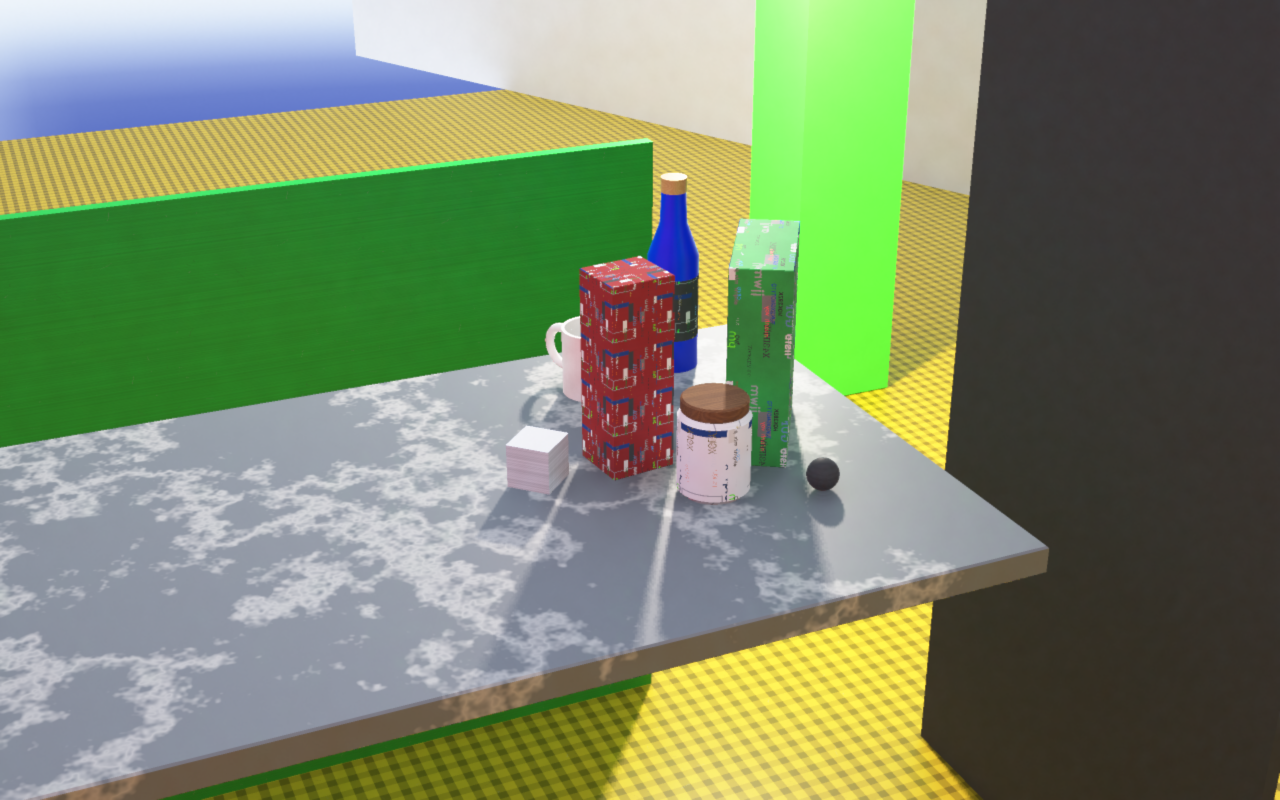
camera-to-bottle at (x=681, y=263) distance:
1.80 m
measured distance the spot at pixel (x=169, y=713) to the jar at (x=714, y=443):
0.56 m
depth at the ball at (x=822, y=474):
1.56 m
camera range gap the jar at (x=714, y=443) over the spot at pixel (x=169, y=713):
0.28 m
